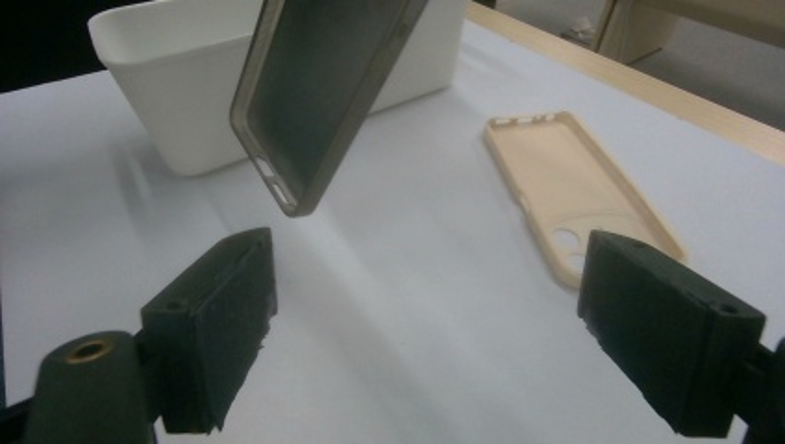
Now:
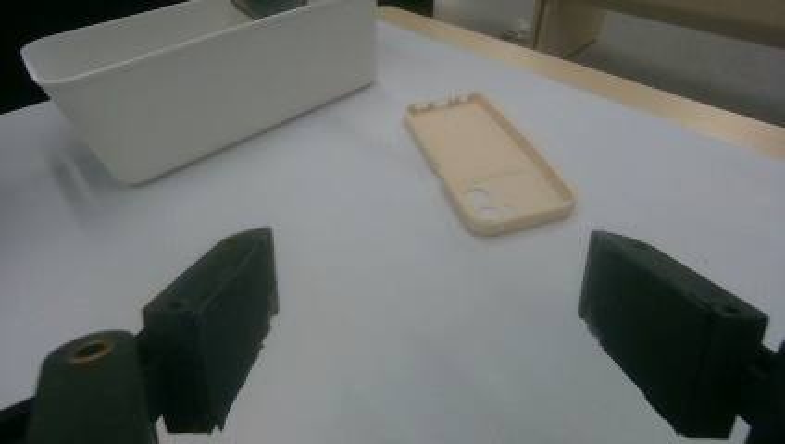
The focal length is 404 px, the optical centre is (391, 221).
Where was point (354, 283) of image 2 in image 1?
[424, 329]
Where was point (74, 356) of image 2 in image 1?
on the gripper
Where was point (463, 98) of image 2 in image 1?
[550, 117]
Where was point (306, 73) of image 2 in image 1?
hidden
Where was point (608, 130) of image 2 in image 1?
[718, 173]
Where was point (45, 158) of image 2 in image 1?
[99, 133]
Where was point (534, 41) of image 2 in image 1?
[597, 44]
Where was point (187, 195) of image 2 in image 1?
[243, 194]
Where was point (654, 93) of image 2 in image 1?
[767, 130]
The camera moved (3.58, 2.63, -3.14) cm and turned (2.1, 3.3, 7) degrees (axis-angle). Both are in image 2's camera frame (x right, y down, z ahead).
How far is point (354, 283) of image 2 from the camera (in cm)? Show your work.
Match in image 1: (424, 329)
Lens distortion: small
Corrected for the turn = (424, 329) rotated by (-2.1, -3.3, -7) degrees = (415, 341)
Parallax in x = 415 - 354 = 61 px
Pixels from centre = 415 - 391 = 24 px
Depth = (focal length · move right - pixels from centre · move ahead) / parallax = (404 · 3.58 - 24 · (-3.14)) / 61 = (1446.32 - (-75.36)) / 61 = 1521.68 / 61 = 24.9 cm
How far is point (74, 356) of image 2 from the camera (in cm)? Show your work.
Match in image 1: it moves with the camera, so can't triangulate
Depth by eye ≈ 5.8 cm
